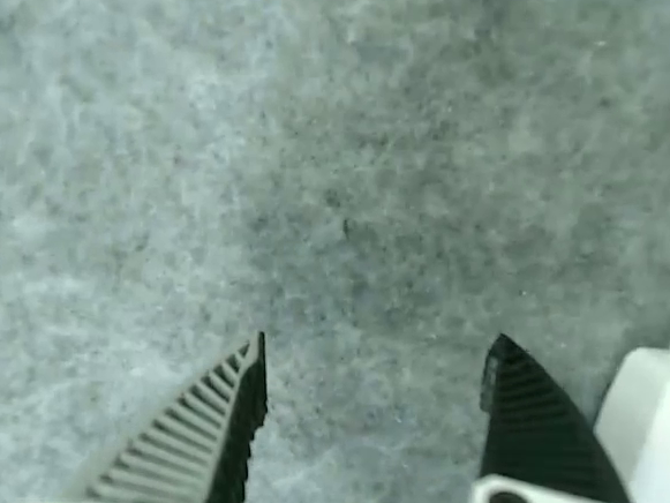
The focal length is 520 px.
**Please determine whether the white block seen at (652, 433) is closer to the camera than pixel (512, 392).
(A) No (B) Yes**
(A)

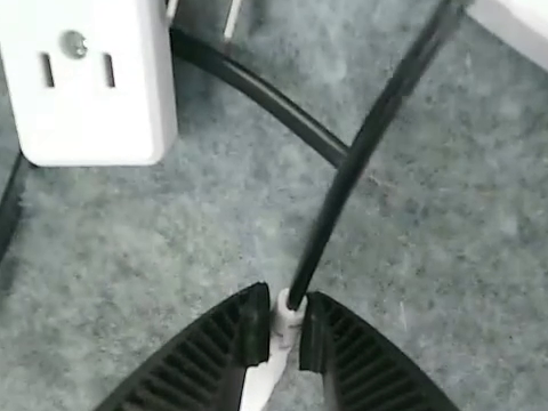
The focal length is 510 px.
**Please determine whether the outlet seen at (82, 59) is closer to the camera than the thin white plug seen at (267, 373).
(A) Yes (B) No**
(A)

